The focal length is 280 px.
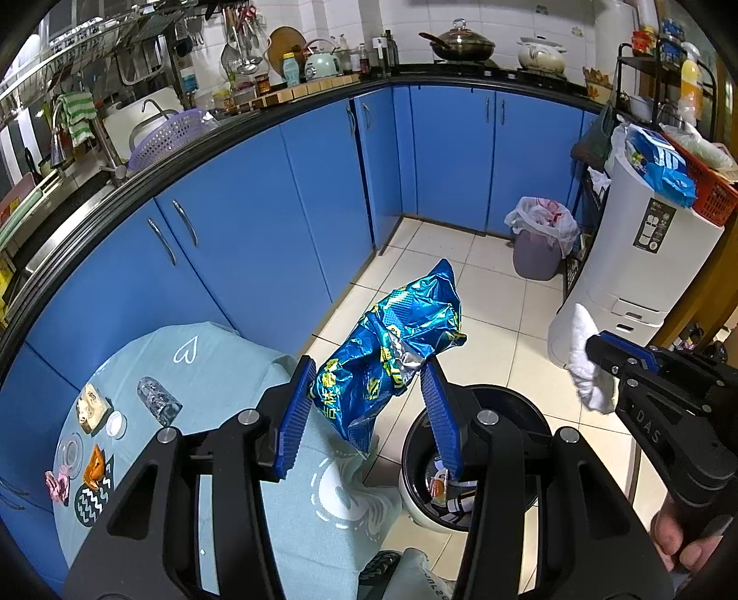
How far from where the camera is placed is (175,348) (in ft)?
1.094

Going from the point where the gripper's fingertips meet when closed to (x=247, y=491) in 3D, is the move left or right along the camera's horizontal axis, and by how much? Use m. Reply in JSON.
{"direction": "left", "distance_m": 0.026}

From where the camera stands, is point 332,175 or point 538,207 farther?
point 538,207

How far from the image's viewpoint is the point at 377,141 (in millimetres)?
1027

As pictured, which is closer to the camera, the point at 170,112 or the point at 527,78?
the point at 170,112

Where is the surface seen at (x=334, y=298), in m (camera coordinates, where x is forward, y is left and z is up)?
(1.098, 0.128, -0.007)

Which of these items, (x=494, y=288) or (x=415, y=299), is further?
(x=494, y=288)

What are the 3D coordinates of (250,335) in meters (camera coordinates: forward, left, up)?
(0.731, 0.321, -0.105)

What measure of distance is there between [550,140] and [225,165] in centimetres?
114.5

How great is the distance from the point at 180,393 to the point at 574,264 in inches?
51.77

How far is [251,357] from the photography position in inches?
12.16

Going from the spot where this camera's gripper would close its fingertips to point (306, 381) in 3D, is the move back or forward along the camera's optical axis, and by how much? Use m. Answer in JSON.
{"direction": "back", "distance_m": 0.029}

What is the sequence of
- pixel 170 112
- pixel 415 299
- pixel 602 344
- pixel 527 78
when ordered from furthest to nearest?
pixel 527 78, pixel 170 112, pixel 602 344, pixel 415 299

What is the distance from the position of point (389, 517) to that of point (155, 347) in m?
0.414

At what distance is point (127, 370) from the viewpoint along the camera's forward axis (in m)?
0.312

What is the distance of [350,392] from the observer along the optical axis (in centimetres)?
10.1

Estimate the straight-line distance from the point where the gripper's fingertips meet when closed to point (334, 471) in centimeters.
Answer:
14.6

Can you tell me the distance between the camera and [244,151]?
0.540 metres

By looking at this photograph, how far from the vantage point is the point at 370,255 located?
133.1 cm

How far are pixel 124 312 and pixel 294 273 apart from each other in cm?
52.3

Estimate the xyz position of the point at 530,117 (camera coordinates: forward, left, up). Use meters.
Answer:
(0.817, -0.640, 0.703)

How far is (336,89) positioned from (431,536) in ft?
4.362

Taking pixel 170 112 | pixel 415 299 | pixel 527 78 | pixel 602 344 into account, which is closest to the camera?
pixel 415 299

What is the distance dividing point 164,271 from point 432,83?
1158 mm

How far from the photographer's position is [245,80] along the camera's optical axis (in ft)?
2.737

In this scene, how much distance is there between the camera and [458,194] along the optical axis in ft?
4.109

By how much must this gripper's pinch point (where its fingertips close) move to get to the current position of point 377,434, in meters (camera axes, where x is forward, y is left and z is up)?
(0.644, -0.029, -0.373)
